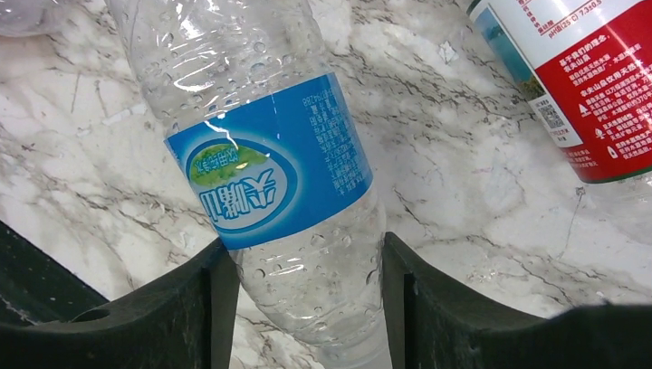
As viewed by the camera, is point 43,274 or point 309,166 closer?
point 309,166

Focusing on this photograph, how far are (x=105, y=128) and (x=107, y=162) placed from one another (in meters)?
0.024

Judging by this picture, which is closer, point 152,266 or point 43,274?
point 152,266

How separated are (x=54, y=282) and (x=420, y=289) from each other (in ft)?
1.140

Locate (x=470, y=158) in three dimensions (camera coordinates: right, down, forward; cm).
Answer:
(7.9, -1.4, 21.3)

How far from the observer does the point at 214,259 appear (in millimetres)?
112

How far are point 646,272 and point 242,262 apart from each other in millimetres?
208

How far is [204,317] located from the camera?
0.097 meters

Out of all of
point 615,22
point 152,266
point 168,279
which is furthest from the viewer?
point 152,266

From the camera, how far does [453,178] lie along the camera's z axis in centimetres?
21.8

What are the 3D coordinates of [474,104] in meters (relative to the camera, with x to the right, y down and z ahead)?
(0.079, -0.043, 0.208)

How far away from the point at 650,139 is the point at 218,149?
5.82 inches

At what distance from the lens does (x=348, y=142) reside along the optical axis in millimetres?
120

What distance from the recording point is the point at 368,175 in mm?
128

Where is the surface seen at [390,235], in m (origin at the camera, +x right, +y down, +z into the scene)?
(0.022, 0.018, 0.134)

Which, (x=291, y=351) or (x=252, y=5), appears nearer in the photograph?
(x=252, y=5)

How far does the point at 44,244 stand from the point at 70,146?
91 mm

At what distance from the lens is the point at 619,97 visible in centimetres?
13.8

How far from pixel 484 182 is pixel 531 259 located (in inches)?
1.97

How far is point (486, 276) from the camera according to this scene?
0.222 metres

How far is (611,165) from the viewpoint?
149 mm

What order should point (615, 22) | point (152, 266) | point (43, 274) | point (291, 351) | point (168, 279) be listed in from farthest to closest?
point (43, 274), point (152, 266), point (291, 351), point (615, 22), point (168, 279)

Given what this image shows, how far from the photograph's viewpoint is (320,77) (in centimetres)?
11.3
